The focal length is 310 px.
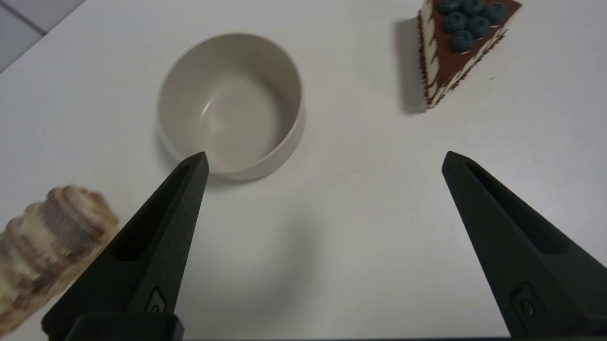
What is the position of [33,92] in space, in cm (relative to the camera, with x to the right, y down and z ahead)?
(-31.5, -9.2, 35.4)

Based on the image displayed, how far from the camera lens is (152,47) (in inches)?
13.62

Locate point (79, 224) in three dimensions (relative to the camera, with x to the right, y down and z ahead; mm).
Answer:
(-189, 46, 257)

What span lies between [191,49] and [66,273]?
220mm

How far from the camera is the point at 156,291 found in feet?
0.247

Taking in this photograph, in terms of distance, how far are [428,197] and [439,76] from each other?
3.89 inches

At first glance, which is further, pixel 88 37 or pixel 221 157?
pixel 88 37

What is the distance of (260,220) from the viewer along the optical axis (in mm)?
278

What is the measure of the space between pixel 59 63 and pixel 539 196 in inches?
20.16

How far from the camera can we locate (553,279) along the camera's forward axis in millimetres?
69

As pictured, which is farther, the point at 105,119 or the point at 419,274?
the point at 105,119

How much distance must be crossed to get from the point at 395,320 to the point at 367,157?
13.5cm

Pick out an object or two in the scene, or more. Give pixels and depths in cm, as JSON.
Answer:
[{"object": "bowl", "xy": [294, 128], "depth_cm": 23.3}, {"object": "striped bread roll", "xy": [39, 239], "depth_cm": 25.5}]

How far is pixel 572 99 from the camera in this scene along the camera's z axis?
0.267 m

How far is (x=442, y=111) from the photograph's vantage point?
28.1cm

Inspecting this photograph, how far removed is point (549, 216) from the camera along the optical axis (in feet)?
0.812

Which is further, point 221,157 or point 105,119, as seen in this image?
point 105,119

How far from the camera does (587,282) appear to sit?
2.68 inches
